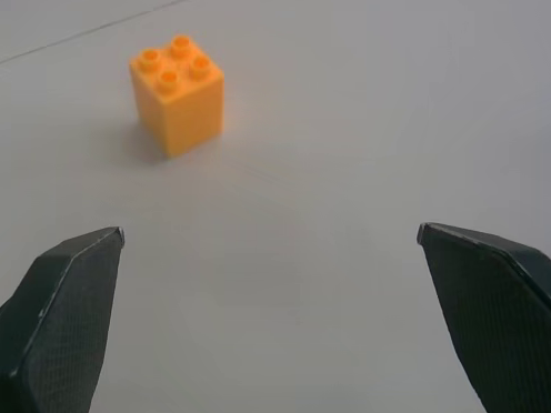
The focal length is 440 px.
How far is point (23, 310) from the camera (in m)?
0.062
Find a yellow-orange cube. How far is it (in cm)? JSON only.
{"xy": [177, 93], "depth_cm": 18.5}
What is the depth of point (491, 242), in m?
0.078
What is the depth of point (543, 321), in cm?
6.2
